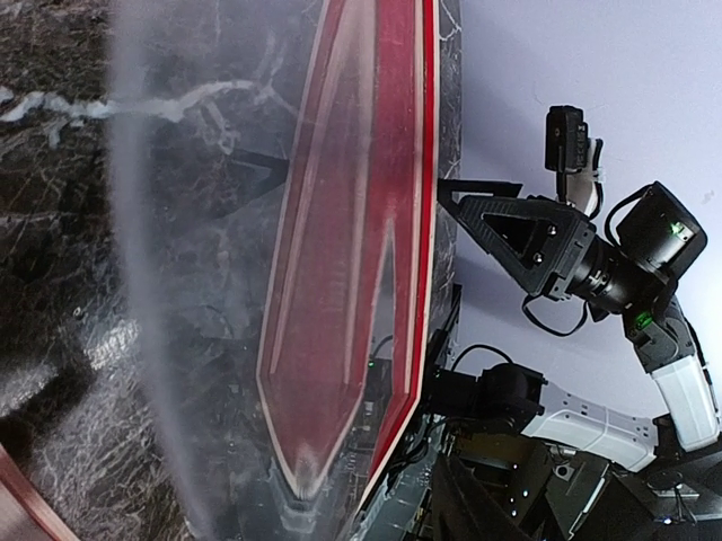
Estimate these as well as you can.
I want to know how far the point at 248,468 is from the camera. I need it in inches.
6.6 in or so.
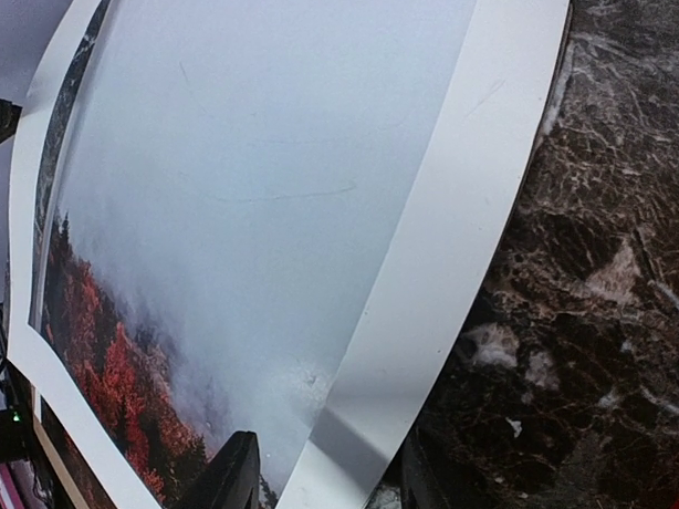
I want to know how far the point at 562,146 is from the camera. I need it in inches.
3.1 in or so.
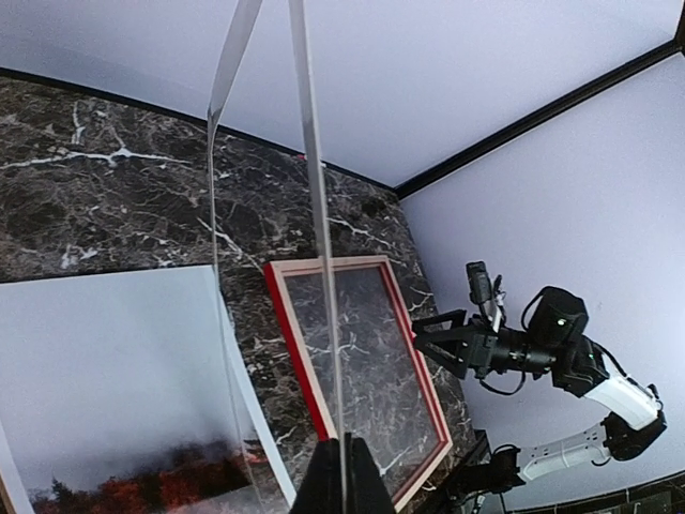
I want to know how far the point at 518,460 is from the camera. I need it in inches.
23.9 in or so.
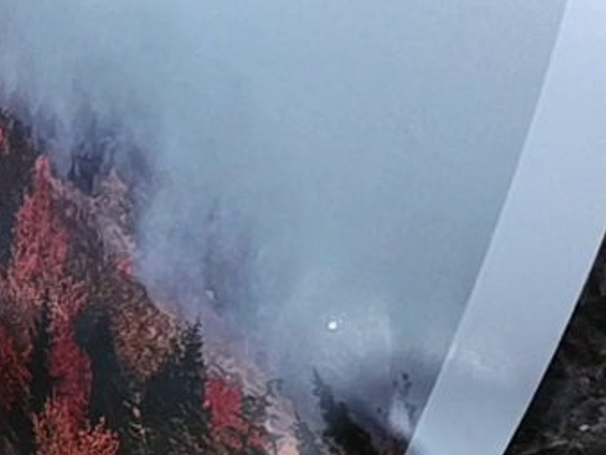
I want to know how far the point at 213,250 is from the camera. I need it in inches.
5.0 in or so.
